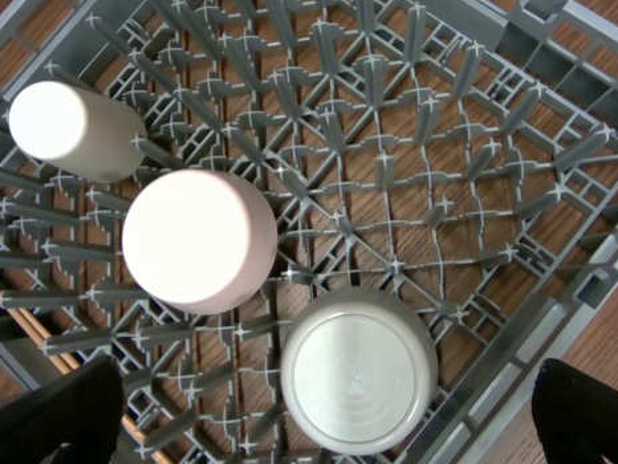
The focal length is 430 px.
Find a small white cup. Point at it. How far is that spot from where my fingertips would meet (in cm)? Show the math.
Where the fingertips would meet: at (325, 381), depth ~ 9.5 cm
Small white cup: at (74, 127), depth ~ 30.6 cm
Forward = object depth - fingertip depth = 30.6 - 9.5 = 21.1 cm
Right of the fingertips ~ -18.0 cm
Down from the fingertips ~ -10.3 cm
Total distance = sqrt(forward**2 + right**2 + down**2) = sqrt(21.1**2 + (-18.0)**2 + (-10.3)**2) = 29.6 cm
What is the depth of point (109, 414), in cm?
9.0
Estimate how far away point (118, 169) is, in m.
0.361
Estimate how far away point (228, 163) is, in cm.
39.9
